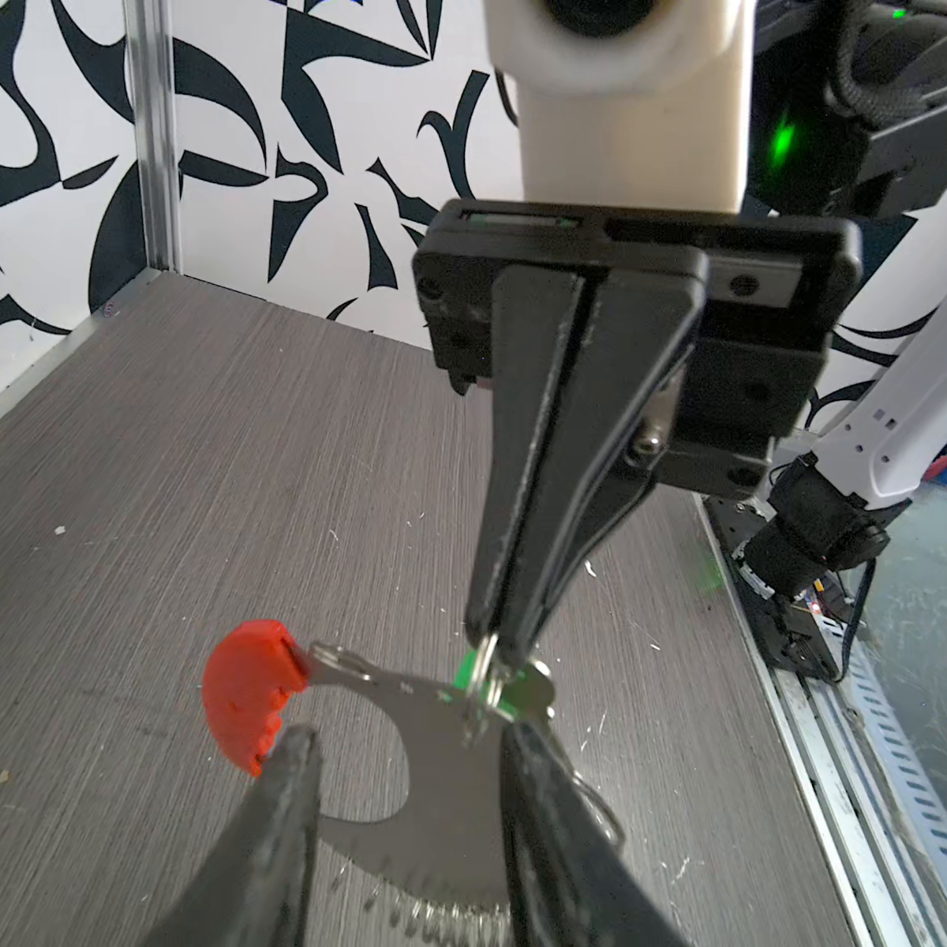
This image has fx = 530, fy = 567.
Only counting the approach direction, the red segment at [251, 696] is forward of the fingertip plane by one inch.
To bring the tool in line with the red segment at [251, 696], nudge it left.
